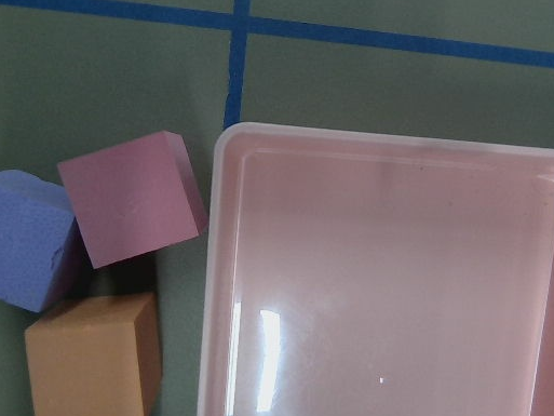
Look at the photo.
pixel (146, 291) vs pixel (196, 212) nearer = pixel (196, 212)
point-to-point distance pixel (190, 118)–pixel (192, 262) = 9 centimeters
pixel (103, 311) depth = 30 centimeters
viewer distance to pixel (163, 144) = 26 centimeters
